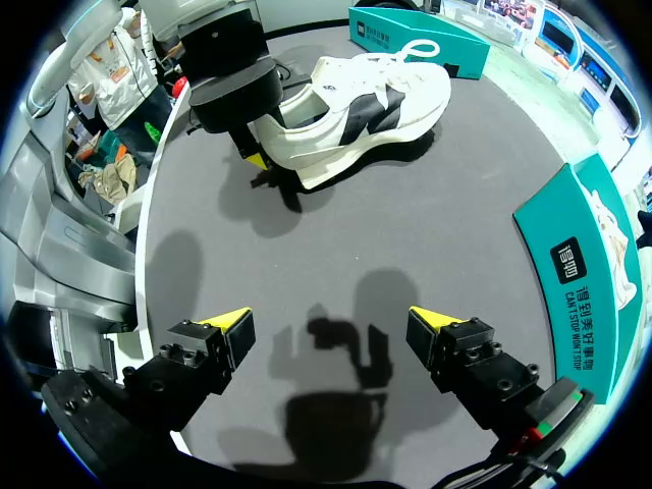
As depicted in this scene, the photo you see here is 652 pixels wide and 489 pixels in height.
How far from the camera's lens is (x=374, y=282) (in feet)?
0.78

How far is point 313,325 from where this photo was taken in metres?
0.23

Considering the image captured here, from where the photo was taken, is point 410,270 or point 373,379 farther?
point 410,270

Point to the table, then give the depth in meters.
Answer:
[428, 234], 0.254 meters

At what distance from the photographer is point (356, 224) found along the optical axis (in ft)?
0.88

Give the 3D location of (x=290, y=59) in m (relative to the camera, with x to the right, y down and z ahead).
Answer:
(-0.122, -0.534, 0.491)

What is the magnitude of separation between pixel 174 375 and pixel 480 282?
0.30 metres

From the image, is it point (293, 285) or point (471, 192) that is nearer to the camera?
point (293, 285)

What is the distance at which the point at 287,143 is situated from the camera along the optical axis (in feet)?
0.73

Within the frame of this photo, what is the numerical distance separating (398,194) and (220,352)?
0.27 metres

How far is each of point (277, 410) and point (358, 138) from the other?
0.34m

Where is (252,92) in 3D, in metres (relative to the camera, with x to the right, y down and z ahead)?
(-0.054, -0.098, 0.118)

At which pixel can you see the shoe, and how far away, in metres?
[368, 101], 0.218 metres

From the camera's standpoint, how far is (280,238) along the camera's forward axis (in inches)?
10.62

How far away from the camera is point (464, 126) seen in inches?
12.82

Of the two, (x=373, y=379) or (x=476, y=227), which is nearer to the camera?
(x=373, y=379)

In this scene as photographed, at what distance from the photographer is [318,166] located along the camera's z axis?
0.26 metres

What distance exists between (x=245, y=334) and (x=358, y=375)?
163 millimetres

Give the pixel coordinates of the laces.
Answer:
[409,50]

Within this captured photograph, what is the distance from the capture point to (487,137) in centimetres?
31.4
